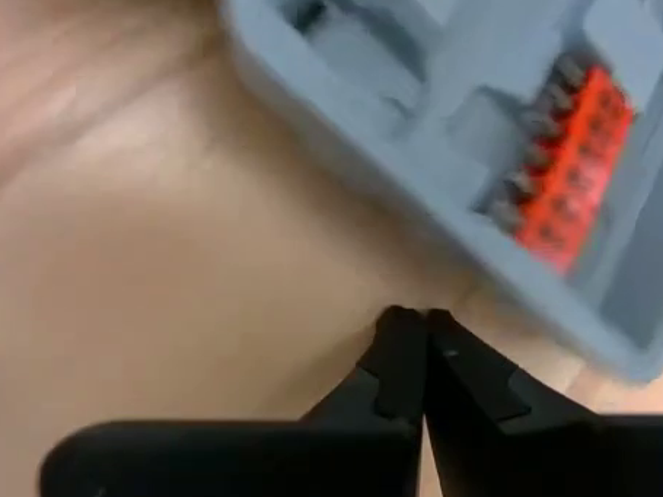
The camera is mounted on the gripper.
**Question:** More than 20 cm between the camera and the point at (407, 322)? Answer yes or no.
**Answer:** No

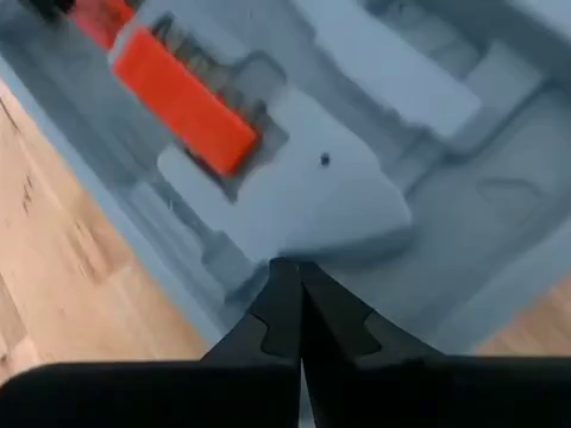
**Question:** More than 20 cm between the camera and the orange bit holder seen at (183, 101)? Answer yes or no.
**Answer:** No

